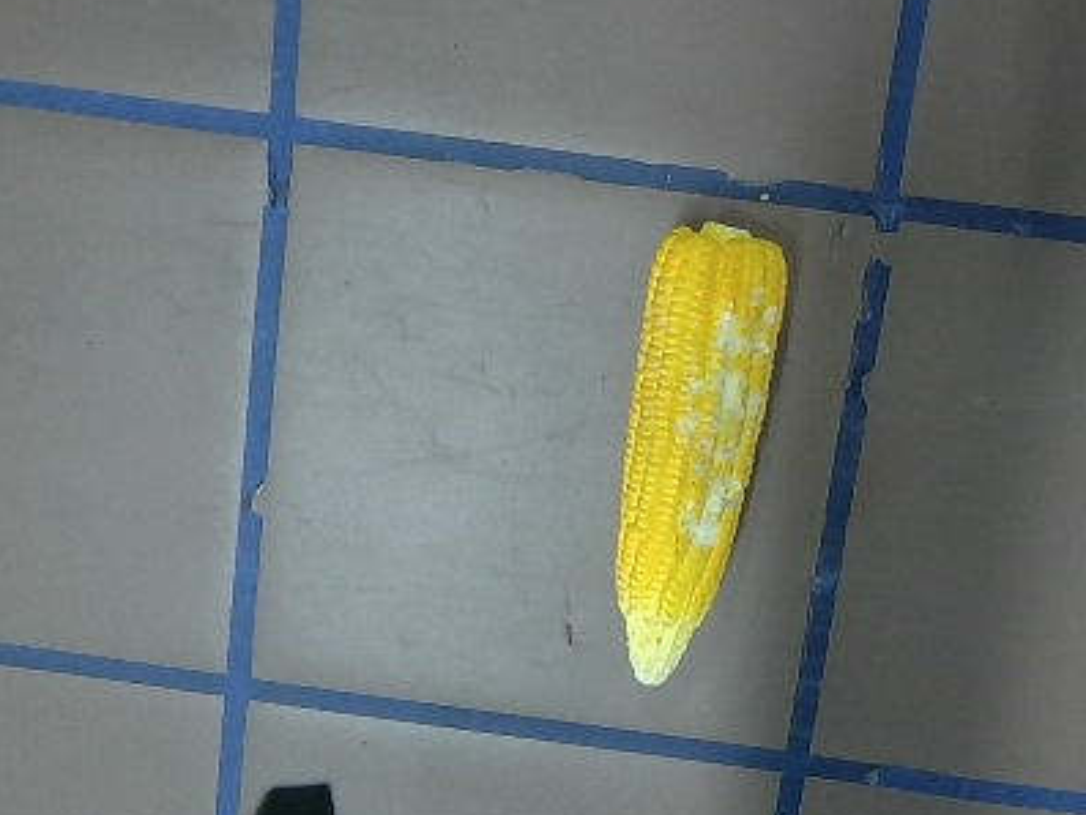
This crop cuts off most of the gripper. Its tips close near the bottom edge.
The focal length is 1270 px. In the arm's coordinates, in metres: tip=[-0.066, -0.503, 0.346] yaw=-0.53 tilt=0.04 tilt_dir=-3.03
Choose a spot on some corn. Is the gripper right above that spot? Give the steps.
Corn: at (712, 310)
Going straight down, the gripper lands at: (684, 395)
Offset right in the image ≈ 0.011 m
Offset up in the image ≈ 0.031 m
Image right, in the arm's axes = (cos(yaw), sin(yaw)) = (cos(-0.53), sin(-0.53)) = (0.863, -0.506)
Image up, in the arm's axes = (-sin(yaw), cos(yaw)) = (0.506, 0.863)
Move = offset right · image right + offset up · image up = 0.011 · (0.863, -0.506) + 0.031 · (0.506, 0.863) = (0.025, 0.021) m
Target = tip + move = (-0.066, -0.503) + (0.025, 0.021) = (-0.041, -0.482) m
Distance to move = √(0.025² + 0.021²) = 0.033 m
Lined up (within 0.02 m)? 0.033 ≥ 0.02, so no
